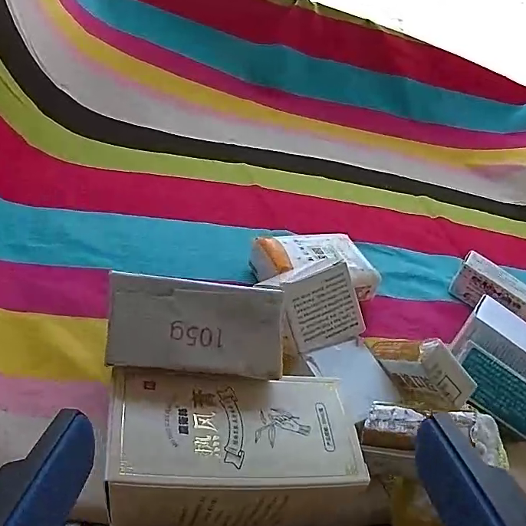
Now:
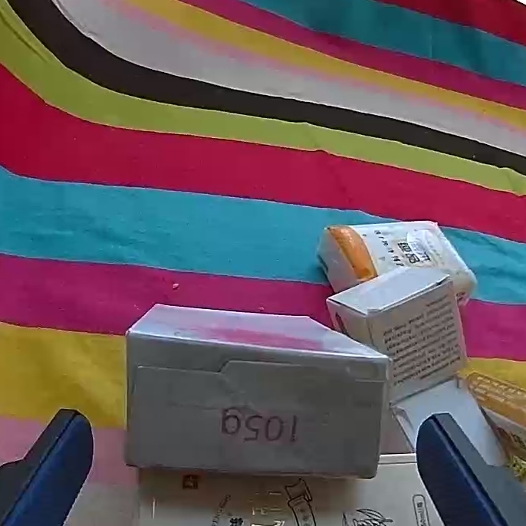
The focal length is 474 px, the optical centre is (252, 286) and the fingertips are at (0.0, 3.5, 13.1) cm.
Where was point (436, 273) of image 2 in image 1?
[337, 261]
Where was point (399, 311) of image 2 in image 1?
[304, 283]
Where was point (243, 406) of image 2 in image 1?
[185, 320]
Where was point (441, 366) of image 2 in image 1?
[342, 328]
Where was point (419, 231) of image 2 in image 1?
[332, 240]
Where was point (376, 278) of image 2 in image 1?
[292, 270]
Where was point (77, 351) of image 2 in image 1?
[60, 328]
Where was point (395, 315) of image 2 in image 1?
[300, 286]
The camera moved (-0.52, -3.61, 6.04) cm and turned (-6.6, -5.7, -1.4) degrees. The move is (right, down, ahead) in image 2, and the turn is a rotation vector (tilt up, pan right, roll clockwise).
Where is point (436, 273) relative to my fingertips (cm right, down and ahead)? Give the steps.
Match in image 1: (337, 261)
Lens distortion: small
With the camera's turn undone = (337, 261) rotated by (6.6, 5.7, 1.4) degrees = (389, 207)
Parallax in y = 207 - 273 = -66 px
Pixels from centre = 207 - 286 = -79 px
Depth = (focal length * move down - pixels from centre * move ahead) / parallax = (474 * (-3.61) - (-79) * 6.04) / (-66) = (-1711.14 - (-477.16)) / (-66) = -1233.98 / (-66) = 18.7 cm
Right of the camera ~ 7.6 cm
Down from the camera ~ -0.5 cm
Offset = (right, down, depth) - fingertips = (7.6, -0.5, 18.7) - (0.0, 3.5, 13.1) = (7.6, -4.0, 5.6) cm
Between the fingers? no
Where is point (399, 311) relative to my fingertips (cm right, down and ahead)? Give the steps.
Match in image 1: (304, 283)
Lens distortion: small
With the camera's turn undone = (304, 283) rotated by (6.6, 5.7, 1.4) degrees = (354, 229)
Parallax in y = 229 - 311 = -82 px
Pixels from centre = 229 - 286 = -57 px
Depth = (focal length * move down - pixels from centre * move ahead) / parallax = (474 * (-3.61) - (-57) * 6.04) / (-82) = (-1711.14 - (-344.28)) / (-82) = -1366.86 / (-82) = 16.7 cm
Right of the camera ~ 5.4 cm
Down from the camera ~ 0.9 cm
Offset = (right, down, depth) - fingertips = (5.4, 0.9, 16.7) - (0.0, 3.5, 13.1) = (5.4, -2.6, 3.6) cm
Between the fingers? no
